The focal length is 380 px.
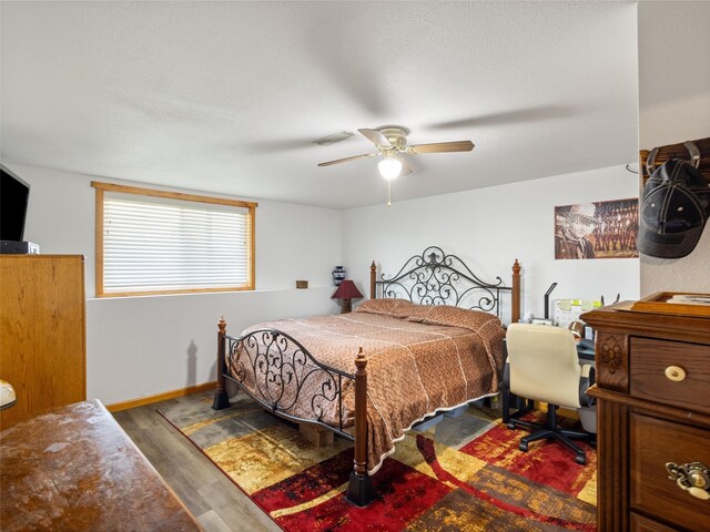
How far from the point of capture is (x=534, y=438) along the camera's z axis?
2889mm

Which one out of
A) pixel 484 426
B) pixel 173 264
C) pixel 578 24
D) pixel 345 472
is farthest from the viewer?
pixel 173 264

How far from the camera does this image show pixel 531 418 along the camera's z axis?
347cm

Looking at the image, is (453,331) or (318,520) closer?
(318,520)

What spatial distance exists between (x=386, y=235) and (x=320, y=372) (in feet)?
9.64

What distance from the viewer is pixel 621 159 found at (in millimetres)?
3143

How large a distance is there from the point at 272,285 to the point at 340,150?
2.74 m

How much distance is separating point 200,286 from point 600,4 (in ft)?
14.4

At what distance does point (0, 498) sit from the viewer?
81cm

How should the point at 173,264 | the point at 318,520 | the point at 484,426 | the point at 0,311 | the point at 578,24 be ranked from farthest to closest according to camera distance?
the point at 173,264, the point at 484,426, the point at 318,520, the point at 0,311, the point at 578,24

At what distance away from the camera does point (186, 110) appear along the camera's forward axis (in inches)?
85.1

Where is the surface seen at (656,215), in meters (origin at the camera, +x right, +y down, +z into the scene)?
(0.86, -0.14, 1.07)

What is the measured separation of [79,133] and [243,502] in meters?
2.63

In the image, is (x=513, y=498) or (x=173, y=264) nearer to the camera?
(x=513, y=498)

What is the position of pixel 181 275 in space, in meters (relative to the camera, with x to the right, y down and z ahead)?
(-2.02, 0.11, 4.38)

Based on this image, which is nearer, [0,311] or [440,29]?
[440,29]

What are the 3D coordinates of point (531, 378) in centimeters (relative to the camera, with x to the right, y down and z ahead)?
(133, 85, 283)

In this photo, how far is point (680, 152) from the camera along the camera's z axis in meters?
1.09

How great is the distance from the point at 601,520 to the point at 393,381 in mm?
1791

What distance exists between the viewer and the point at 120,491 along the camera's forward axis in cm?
86

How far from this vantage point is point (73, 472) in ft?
3.06

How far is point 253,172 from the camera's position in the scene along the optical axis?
358cm

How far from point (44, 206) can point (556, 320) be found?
4.93 metres
